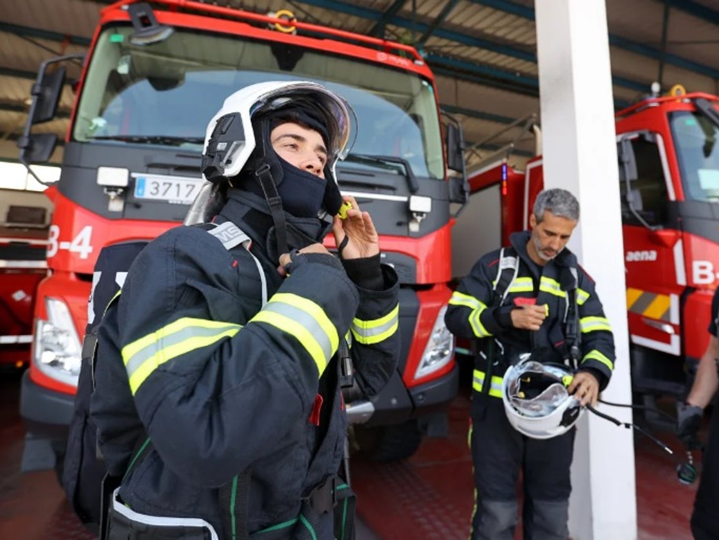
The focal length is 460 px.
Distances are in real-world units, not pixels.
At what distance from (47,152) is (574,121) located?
289cm

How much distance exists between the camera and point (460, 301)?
2.11 meters

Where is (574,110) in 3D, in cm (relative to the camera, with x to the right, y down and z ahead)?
(124, -92, 263)

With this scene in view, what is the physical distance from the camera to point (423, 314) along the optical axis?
252 cm

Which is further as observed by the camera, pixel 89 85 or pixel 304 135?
pixel 89 85

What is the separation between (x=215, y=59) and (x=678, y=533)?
373 centimetres

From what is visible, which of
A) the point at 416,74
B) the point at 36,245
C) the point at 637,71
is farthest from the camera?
the point at 637,71

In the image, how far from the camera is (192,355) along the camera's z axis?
744mm

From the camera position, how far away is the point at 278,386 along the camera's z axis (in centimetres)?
73

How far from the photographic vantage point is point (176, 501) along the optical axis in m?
0.86

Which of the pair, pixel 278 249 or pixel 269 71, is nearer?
pixel 278 249

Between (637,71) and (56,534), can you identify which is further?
(637,71)

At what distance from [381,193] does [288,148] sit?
5.03 ft

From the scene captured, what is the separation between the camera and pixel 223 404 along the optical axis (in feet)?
2.35

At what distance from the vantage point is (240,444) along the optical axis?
709mm

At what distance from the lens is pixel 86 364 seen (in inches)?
51.4

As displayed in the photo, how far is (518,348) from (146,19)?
254cm

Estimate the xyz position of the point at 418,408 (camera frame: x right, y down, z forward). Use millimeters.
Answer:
(326, 758, 2495)

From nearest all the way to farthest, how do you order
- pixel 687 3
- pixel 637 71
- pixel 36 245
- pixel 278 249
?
pixel 278 249
pixel 36 245
pixel 687 3
pixel 637 71

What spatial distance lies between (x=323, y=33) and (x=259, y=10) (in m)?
4.45

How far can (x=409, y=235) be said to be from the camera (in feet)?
8.72

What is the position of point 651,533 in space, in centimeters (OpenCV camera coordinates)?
(166, 150, 258)

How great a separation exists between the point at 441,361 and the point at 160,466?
1.92 metres
